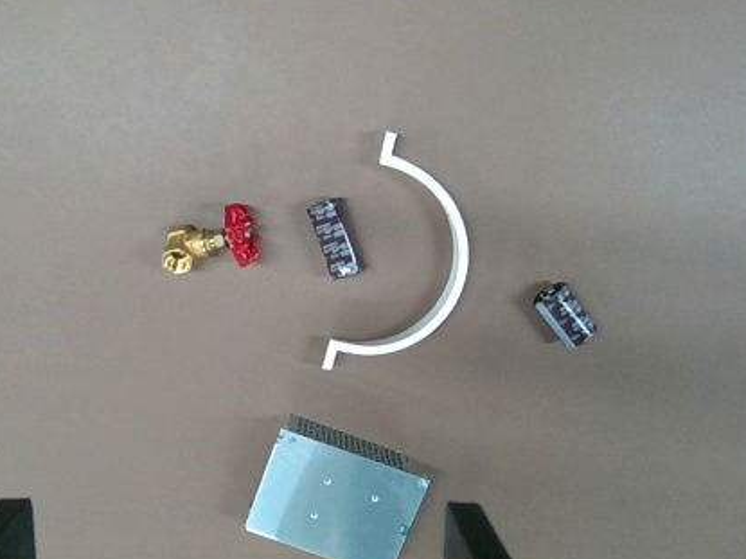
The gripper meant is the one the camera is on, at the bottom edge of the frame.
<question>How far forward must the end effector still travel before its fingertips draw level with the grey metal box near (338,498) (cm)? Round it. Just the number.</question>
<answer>40</answer>
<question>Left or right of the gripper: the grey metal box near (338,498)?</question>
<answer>right</answer>
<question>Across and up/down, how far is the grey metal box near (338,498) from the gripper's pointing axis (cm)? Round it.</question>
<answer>right 6 and down 16</answer>
